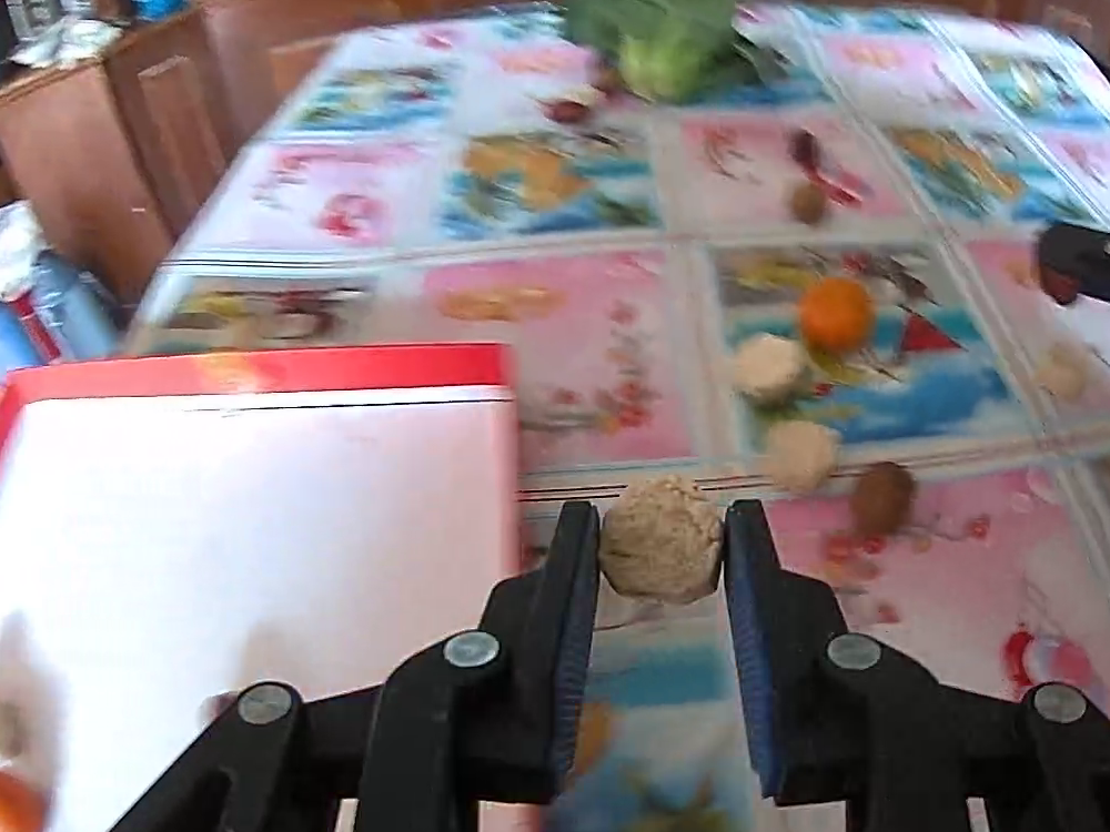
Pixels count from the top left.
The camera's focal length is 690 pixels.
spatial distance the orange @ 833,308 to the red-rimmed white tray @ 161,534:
28 cm.
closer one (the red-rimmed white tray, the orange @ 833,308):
The red-rimmed white tray.
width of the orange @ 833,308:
3 cm.
